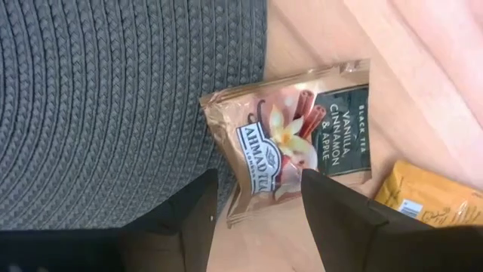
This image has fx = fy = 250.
Input: Along the gripper's axis, how far is the yellow sachet located at (x=432, y=199) ahead of the jaws? Measure in cm. Digits only.
Output: 1.4
Input: What left-right shift would put the TCP in line with the yellow sachet located at (x=432, y=199)? Measure in cm.
Output: 9.2 to the right
